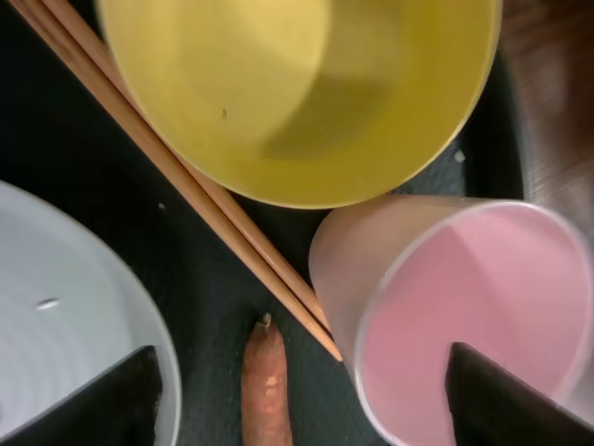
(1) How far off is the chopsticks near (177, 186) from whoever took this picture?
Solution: Maybe 16.3cm.
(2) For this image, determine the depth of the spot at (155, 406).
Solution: It's about 9.3cm away.
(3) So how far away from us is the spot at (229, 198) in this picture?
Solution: 16.8cm from the camera.
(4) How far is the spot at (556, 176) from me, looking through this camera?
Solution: 21.7cm or so.
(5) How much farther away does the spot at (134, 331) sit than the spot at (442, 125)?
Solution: Roughly 3.1cm.
